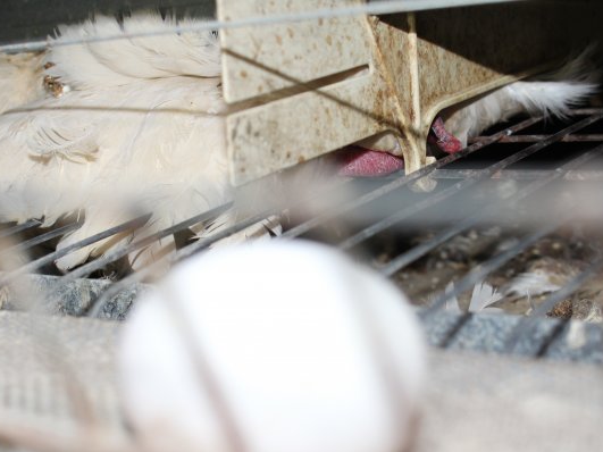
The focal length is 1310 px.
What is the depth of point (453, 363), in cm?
28.5
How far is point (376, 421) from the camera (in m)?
0.245
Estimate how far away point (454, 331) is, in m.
0.318
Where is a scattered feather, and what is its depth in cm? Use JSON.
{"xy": [476, 300], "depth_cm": 45.2}
